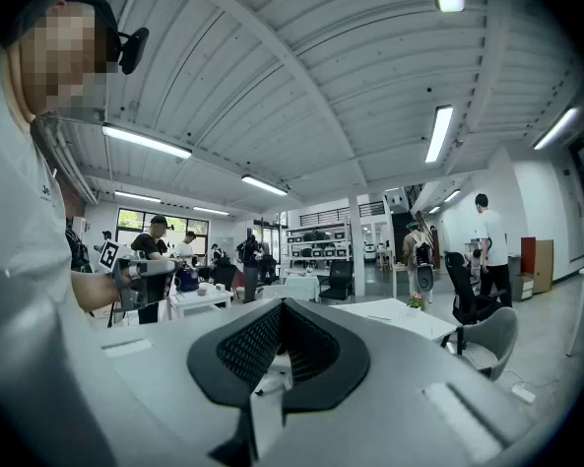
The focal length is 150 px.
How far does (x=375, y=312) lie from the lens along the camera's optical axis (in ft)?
3.244

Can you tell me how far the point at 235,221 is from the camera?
5785 millimetres

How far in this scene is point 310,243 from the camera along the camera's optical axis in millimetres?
4103

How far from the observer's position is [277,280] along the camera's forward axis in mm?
4488

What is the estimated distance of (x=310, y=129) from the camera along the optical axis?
6.234 ft

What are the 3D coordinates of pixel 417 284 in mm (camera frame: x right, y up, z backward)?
(2303, -948, -2230)

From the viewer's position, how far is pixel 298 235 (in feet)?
14.618

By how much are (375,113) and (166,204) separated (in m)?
6.603

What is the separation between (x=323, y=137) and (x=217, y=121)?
1.601 m

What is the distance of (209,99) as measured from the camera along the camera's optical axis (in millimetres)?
1215

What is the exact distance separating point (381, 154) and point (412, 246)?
6.028ft

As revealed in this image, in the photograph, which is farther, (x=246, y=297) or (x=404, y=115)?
(x=246, y=297)

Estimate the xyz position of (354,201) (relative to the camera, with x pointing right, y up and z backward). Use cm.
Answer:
(172.9, 87.9, -391.7)

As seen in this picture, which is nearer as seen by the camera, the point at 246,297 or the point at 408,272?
the point at 408,272

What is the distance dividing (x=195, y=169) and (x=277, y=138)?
192.9cm

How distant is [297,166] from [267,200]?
7.382 feet

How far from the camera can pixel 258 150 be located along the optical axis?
7.650ft

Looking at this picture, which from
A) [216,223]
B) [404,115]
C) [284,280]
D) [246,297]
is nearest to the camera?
[404,115]

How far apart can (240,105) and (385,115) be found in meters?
1.939

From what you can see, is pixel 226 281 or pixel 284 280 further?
pixel 284 280

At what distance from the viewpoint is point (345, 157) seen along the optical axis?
2.602 metres

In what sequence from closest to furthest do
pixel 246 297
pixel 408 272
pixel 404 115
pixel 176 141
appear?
pixel 404 115, pixel 176 141, pixel 408 272, pixel 246 297

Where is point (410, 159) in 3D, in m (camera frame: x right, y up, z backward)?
(2.529, 1.544, -2.481)
